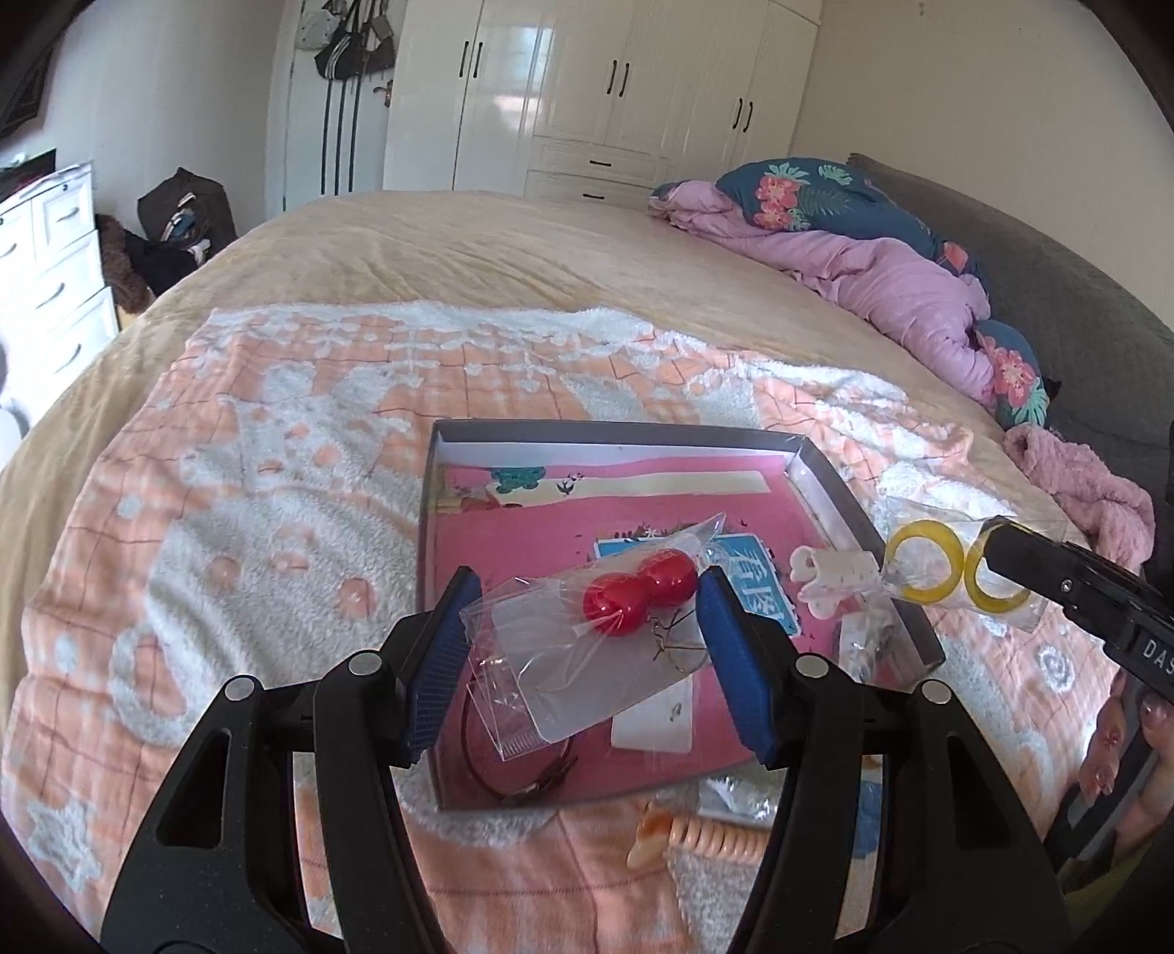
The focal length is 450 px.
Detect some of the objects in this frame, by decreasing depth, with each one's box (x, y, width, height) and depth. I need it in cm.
pink cardboard box: [418, 420, 526, 390]; 28.7 cm
blue card: [595, 534, 206, 104]; 27.9 cm
white hair claw clip: [790, 546, 90, 73]; 24.0 cm
orange spiral hair tie: [627, 803, 143, 67]; 14.4 cm

